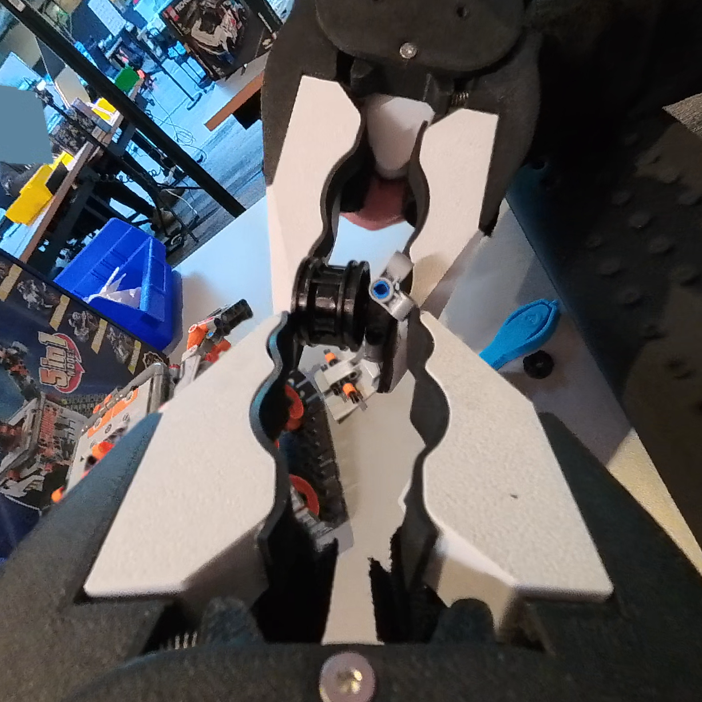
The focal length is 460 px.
**Not the pixel distance, the real one: how far is point (658,473) from point (586,556)? Round it. Spell it out.**
Sixteen centimetres.

**Which has more distance from the camera: point (413,56) or point (586,556)?**
Point (413,56).

**Out of point (548,466) and point (567,318), which one is the farther away?**
Point (567,318).

**From the camera, how far is point (246,353)? Round it. Spell it out.**
Eleven centimetres.

**How long would a straight line from point (246,353) to point (190,23) be? Round it. Spell it out.**
One hundred ninety centimetres.

**Is point (190,23) nearer the camera than point (658,473) is?**
No.

**How far apart, point to point, are point (413,56) and point (567,318)? Round it. Spell it out.**
Seventeen centimetres.

